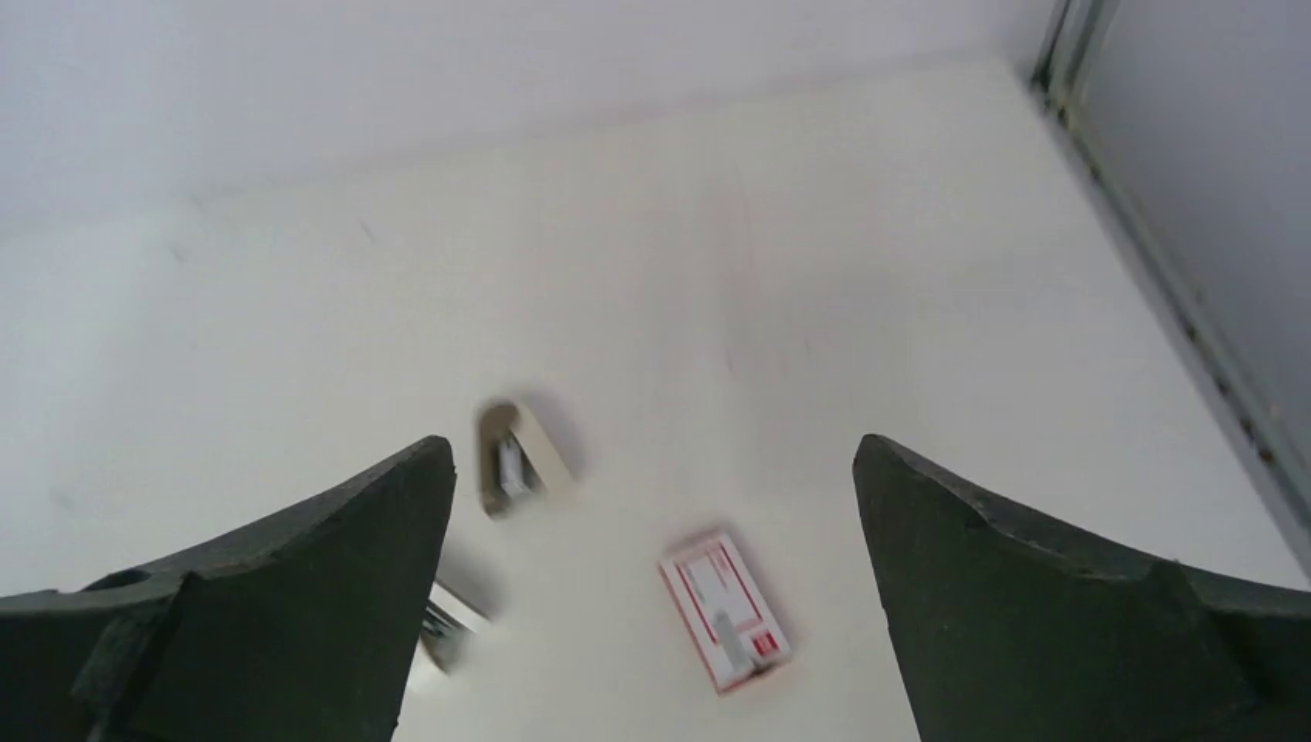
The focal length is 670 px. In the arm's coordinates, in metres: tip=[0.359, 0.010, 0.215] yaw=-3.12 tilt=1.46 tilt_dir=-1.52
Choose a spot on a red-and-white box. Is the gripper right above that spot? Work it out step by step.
Red-and-white box: pixel (744, 648)
Spot straight below the gripper: (738, 629)
Error right in the image ≈ 0.002 m
Error up in the image ≈ -0.008 m
Image right, in the arm's axes = (cos(yaw), sin(yaw)) = (cos(-3.12), sin(-3.12)) = (-1.000, -0.022)
Image up, in the arm's axes = (-sin(yaw), cos(yaw)) = (0.022, -1.000)
Move = error right * image right + error up * image up = 0.002 * (-1.000, -0.022) + (-0.008) * (0.022, -1.000) = (-0.002, 0.008) m
New position = tip + move = (0.359, 0.010) + (-0.002, 0.008) = (0.357, 0.018) m
Length of the move = sqrt((-0.002)^2 + 0.008^2) = 0.008 m
Lined up (within 0.02 m)? 0.008 < 0.02, so yes
